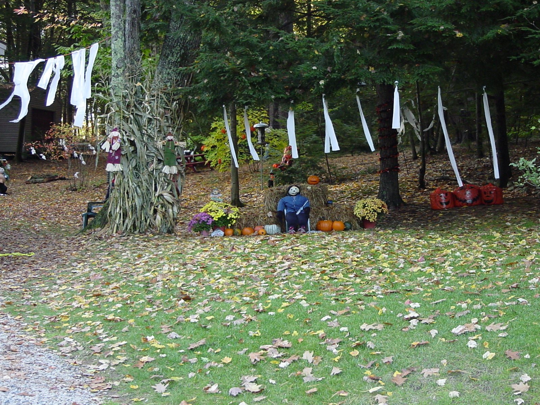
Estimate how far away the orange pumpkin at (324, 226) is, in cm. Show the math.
Endpoints: (316, 226), (332, 226)
Real size: about 33.8 cm
Size in the image = 332 - 316 = 16 px
Focal length: about 540 px
Depth = focal length * real size / size in the image = 540 * 33.8 / 16 = 1140.8 cm
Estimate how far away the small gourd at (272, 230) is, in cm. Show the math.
Endpoints: (264, 229), (280, 228)
Real size: about 32.8 cm
Size in the image = sqrt((280 - 264)^2 + (229 - 228)^2) = 16 px
Depth = focal length * real size / size in the image = 540 * 32.8 / 16 = 1107.0 cm
